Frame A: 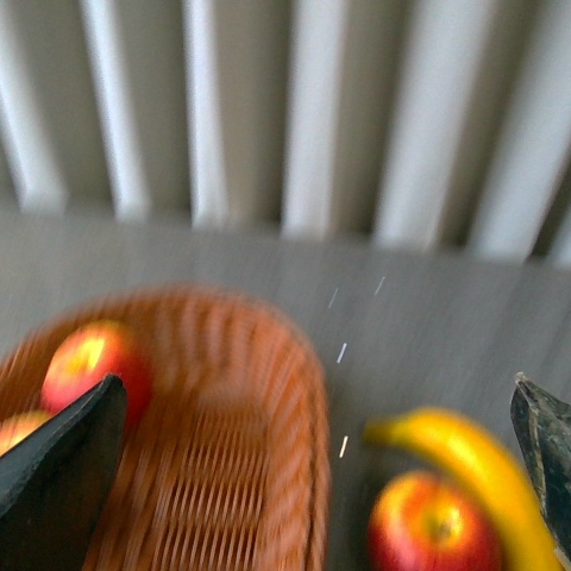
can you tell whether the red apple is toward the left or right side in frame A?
left
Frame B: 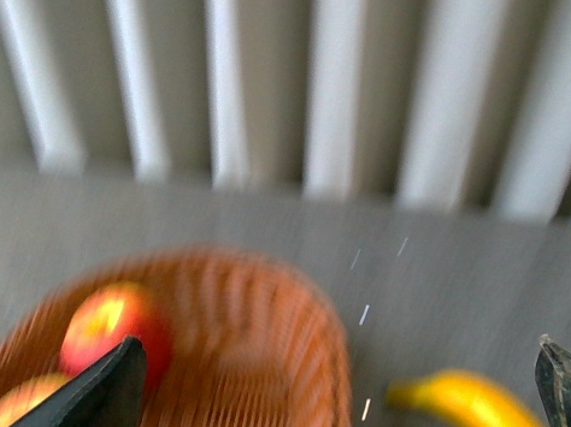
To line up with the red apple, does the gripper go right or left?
left
